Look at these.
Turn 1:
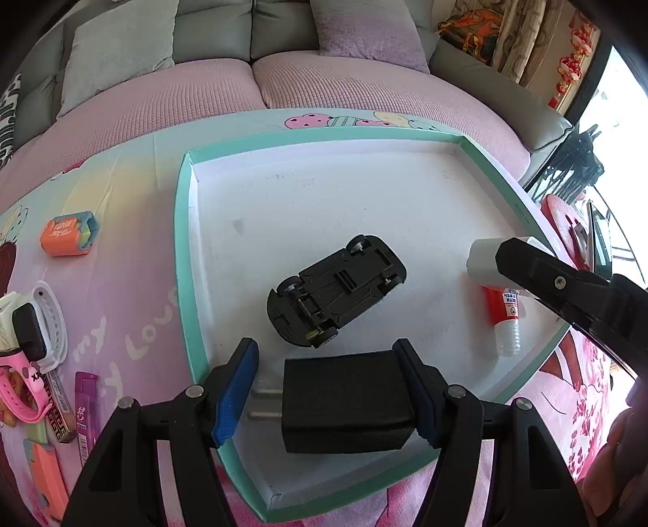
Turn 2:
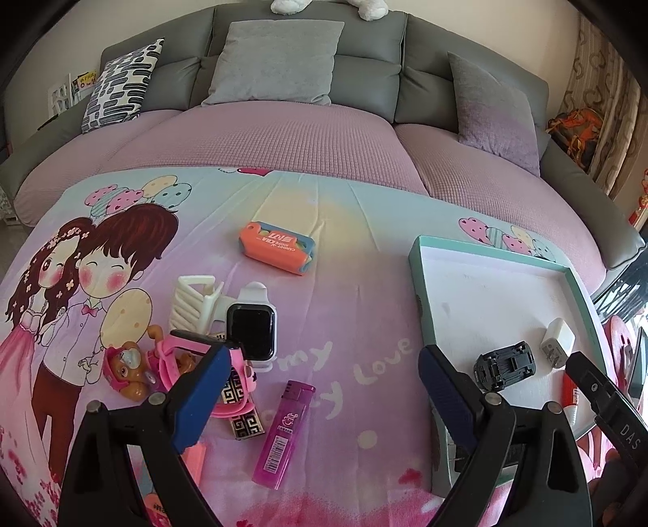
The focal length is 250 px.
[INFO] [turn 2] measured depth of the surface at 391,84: 66 cm
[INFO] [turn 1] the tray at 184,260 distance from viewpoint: 12 cm
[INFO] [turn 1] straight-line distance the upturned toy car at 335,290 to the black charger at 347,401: 5 cm
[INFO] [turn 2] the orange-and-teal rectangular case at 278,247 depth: 21 cm
